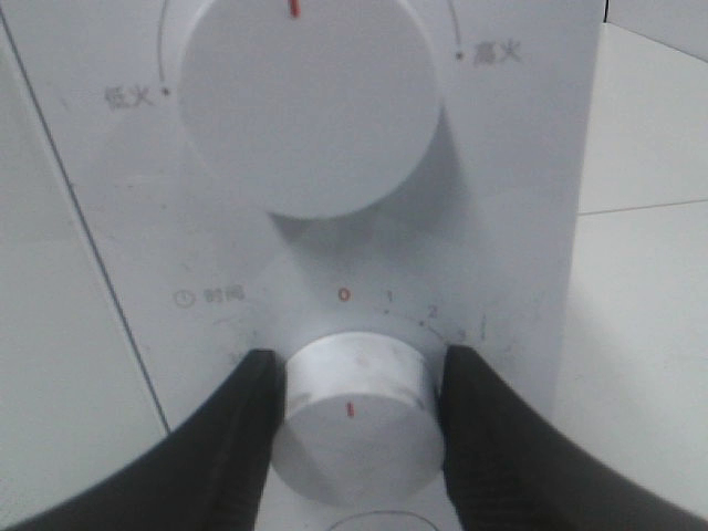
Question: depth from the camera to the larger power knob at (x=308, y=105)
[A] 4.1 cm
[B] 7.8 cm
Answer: B

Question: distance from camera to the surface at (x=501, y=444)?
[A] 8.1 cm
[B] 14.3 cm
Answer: A

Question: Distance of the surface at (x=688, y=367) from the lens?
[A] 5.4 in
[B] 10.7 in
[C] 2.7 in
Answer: B

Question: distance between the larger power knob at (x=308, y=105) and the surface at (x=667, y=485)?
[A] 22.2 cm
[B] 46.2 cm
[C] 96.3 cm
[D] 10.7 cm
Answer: A

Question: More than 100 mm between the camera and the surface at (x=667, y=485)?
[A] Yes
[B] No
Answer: A

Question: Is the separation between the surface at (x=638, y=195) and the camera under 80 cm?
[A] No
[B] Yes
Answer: B

